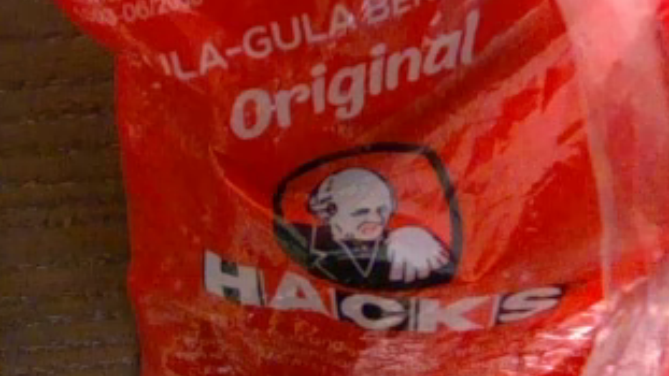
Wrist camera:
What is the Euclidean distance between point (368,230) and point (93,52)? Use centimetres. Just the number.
4.2

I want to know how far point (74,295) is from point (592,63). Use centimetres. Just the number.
7.2

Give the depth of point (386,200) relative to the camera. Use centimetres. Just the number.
8.3

